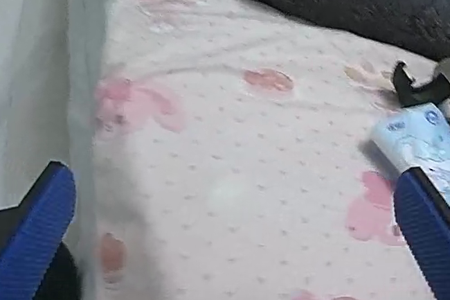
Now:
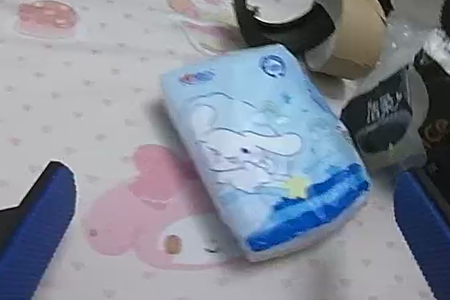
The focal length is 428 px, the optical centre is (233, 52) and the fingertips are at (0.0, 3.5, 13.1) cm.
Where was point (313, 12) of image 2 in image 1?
[438, 79]
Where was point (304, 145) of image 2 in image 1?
out of view
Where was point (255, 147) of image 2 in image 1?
[435, 167]
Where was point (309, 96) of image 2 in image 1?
out of view
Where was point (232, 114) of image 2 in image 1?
[419, 148]
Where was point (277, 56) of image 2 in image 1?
[432, 111]
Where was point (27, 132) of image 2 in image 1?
[289, 166]
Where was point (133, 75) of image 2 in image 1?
[343, 125]
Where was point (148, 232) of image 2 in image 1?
[381, 224]
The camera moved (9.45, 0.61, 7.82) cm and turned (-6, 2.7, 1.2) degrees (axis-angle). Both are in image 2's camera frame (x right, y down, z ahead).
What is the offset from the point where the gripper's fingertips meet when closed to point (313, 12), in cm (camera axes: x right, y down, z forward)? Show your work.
Same point in image 1: (438, 79)
Lens distortion: too large to triangulate
Depth by eye ≈ 21.4 cm
Right of the camera = (x − centre x) × depth / focal length = (313 − 233) × 21.4 / 428 = 4.0 cm
Down from the camera = (y − centre y) × depth / focal length = (12 − 52) × 21.4 / 428 = -2.0 cm
Offset = (right, down, depth) − fingertips = (4.0, -2.0, 21.4) − (0.0, 3.5, 13.1) = (4.0, -5.5, 8.3) cm
Is that point where the fingertips would close? no
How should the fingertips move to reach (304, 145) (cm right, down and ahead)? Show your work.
Same point in image 1: out of view, so can't triangulate
Depth by eye ≈ 14.5 cm
Right of the camera = (x − centre x) × depth / focal length = (304 − 233) × 14.5 / 428 = 2.4 cm
Down from the camera = (y − centre y) × depth / focal length = (145 − 52) × 14.5 / 428 = 3.2 cm
Offset = (right, down, depth) − fingertips = (2.4, 3.2, 14.5) − (0.0, 3.5, 13.1) = (2.4, -0.3, 1.4) cm
Is that point where the fingertips would close? maybe
